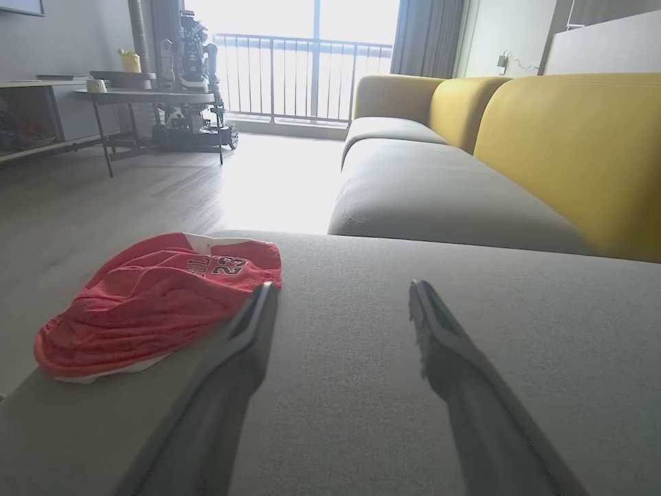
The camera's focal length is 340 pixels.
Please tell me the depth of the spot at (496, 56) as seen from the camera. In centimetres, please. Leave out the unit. 205.3
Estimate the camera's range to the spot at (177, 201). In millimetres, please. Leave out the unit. 1654
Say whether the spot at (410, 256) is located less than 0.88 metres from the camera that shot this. yes
